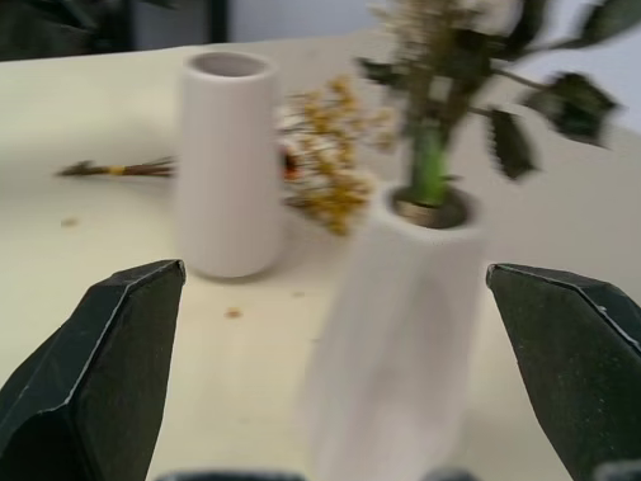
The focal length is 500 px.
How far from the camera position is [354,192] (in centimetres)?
44.9

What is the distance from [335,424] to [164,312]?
144 millimetres

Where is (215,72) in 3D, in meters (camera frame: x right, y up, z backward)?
(-0.067, 0.108, -0.314)

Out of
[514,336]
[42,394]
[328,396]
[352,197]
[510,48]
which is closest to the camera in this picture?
[42,394]

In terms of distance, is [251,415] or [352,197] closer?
[251,415]

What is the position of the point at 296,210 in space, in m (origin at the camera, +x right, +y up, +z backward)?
(-0.021, 0.026, -0.428)

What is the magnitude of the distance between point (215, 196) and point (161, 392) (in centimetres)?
23.3

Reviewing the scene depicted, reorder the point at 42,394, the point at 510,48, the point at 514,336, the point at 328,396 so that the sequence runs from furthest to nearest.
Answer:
the point at 328,396, the point at 510,48, the point at 514,336, the point at 42,394

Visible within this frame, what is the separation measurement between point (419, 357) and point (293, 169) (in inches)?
10.95

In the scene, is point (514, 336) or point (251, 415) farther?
point (251, 415)

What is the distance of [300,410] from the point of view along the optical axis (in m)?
0.228

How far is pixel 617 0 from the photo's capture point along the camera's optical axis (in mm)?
169

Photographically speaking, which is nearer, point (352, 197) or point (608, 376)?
point (608, 376)

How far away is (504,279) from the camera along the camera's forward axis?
0.101 meters

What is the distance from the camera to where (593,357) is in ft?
0.244

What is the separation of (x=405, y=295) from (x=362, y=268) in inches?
0.74

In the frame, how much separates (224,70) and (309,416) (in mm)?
216

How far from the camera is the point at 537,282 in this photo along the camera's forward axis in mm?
88

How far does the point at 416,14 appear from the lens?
15.2 centimetres

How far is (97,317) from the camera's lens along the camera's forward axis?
6.8 cm

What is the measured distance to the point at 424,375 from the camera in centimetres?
19.7

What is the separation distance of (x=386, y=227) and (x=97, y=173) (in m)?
0.356

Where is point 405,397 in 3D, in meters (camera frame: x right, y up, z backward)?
(0.034, -0.062, -0.200)
